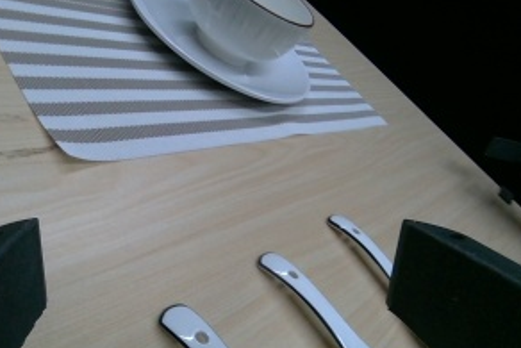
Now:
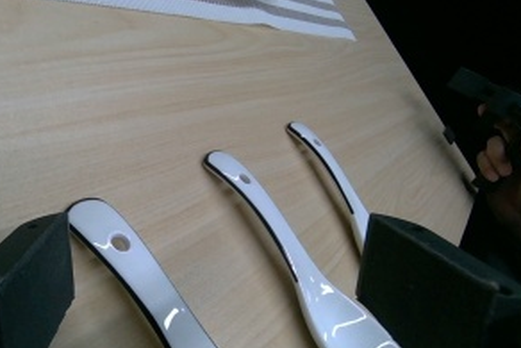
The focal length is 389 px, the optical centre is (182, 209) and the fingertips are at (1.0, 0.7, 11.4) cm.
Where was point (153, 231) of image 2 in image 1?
[224, 325]
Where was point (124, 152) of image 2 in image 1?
[196, 265]
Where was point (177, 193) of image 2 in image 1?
[239, 292]
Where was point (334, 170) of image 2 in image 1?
[375, 254]
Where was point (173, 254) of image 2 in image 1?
[241, 342]
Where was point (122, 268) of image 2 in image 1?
out of view
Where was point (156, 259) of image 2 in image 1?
out of view
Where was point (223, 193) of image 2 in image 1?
[277, 288]
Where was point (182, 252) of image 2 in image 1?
[248, 340]
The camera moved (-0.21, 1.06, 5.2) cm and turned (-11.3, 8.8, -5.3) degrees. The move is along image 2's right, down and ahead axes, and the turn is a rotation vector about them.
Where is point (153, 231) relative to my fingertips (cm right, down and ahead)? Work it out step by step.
In image 1: (224, 325)
Lens distortion: small, but there's too little parallax to triangulate reliably
Depth by eye: about 14.7 cm
Right of the camera = (x - centre x) * depth / focal length = (153 - 182) * 14.7 / 389 = -1.1 cm
Down from the camera = (y - centre y) * depth / focal length = (231 - 209) * 14.7 / 389 = 0.8 cm
Offset = (right, down, depth) - fingertips = (-1.1, 0.8, 14.7) - (1.0, 0.7, 11.4) = (-2.1, 0.1, 3.3) cm
Is that point where the fingertips would close? no
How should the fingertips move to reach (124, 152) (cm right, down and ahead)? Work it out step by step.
In image 1: (196, 265)
Lens distortion: small
With the camera's turn undone = (196, 265) rotated by (11.3, -8.8, 5.3) degrees = (134, 186)
Shift in y = 186 - 152 = 34 px
Pixels from centre = 186 - 209 = -23 px
Depth = (focal length * move down - pixels from centre * move ahead) / shift = (389 * 1.06 - (-23) * 5.2) / 34 = (412.34 - (-119.6)) / 34 = 531.94 / 34 = 15.6 cm
Right of the camera = (x - centre x) * depth / focal length = (124 - 182) * 15.6 / 389 = -2.3 cm
Down from the camera = (y - centre y) * depth / focal length = (152 - 209) * 15.6 / 389 = -2.3 cm
Offset = (right, down, depth) - fingertips = (-2.3, -2.3, 15.6) - (1.0, 0.7, 11.4) = (-3.3, -3.0, 4.2) cm
Is that point where the fingertips would close? no
